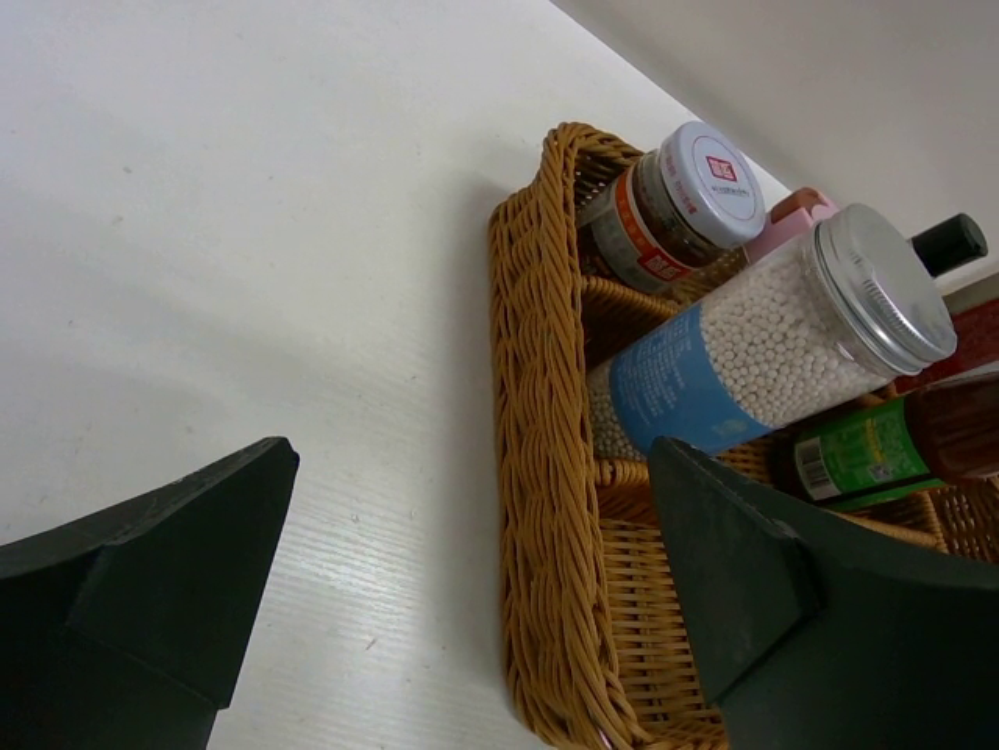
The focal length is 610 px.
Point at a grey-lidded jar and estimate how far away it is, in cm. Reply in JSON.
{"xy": [837, 313], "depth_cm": 18.6}
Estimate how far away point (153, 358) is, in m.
0.216
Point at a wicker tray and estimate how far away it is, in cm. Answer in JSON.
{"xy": [601, 675], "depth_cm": 18.9}
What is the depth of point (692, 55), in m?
0.529
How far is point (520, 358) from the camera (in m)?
0.282
